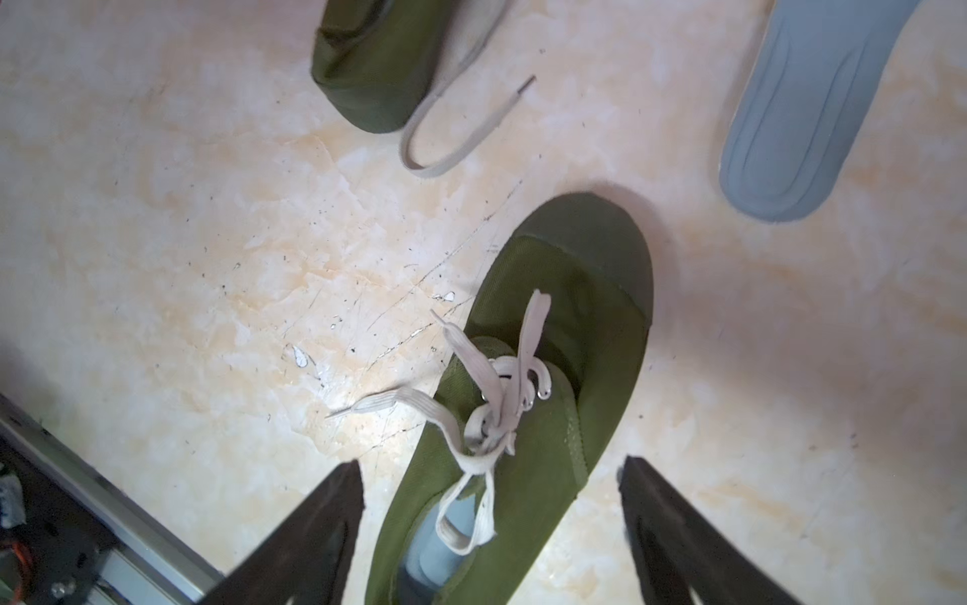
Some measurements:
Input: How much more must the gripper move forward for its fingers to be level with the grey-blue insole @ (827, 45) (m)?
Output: Around 0.191 m.
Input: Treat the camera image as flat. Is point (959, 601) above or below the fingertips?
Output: Below.
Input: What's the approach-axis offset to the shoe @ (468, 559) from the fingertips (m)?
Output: Around 0.040 m.
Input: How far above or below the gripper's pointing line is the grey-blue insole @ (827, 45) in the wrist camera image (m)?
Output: Up: 0.125 m.
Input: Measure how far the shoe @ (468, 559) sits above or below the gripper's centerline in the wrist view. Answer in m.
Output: Down: 0.108 m.
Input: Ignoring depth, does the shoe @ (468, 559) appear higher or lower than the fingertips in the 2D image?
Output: Lower.
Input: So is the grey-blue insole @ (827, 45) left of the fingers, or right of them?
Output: Right.
